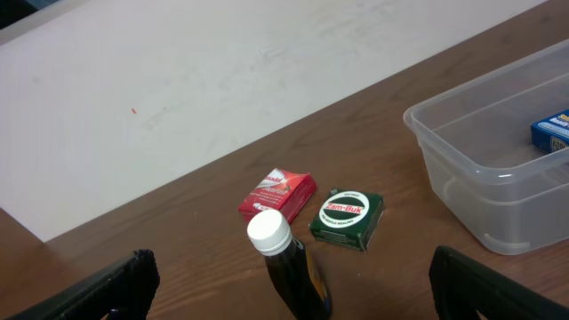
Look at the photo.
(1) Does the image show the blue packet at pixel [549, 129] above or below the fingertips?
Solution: Above
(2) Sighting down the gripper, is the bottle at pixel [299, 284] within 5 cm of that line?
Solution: No
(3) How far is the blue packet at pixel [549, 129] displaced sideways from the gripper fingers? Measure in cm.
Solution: right by 25.9
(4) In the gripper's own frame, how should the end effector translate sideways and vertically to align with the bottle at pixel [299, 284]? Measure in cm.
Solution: right by 1.1 and down by 11.3
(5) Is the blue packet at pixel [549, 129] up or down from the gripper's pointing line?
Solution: down
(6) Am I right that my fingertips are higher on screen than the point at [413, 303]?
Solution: Yes
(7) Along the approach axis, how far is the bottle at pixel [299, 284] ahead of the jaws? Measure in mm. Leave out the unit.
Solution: 87
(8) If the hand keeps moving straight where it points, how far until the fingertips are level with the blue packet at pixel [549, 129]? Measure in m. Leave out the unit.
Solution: 0.196
